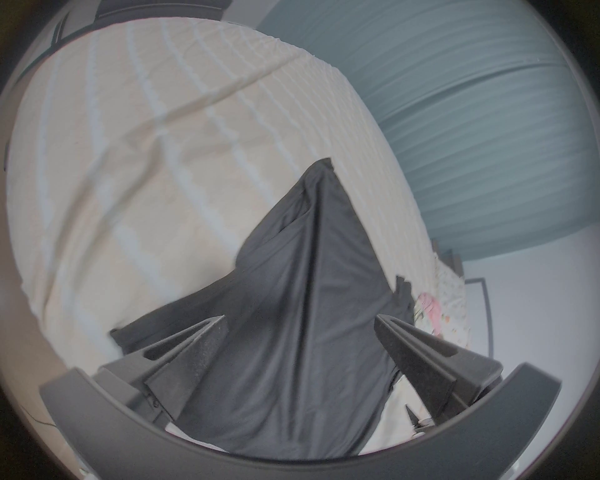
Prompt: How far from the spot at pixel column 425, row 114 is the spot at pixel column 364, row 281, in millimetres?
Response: 1434

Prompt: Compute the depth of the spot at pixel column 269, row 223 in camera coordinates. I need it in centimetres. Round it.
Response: 19

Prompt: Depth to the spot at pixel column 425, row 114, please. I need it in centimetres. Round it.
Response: 84

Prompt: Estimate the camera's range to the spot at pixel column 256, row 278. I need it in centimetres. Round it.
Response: 16

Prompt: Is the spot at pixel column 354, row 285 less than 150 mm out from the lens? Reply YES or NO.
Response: NO

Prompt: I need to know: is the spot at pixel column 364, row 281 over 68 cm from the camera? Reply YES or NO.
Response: NO

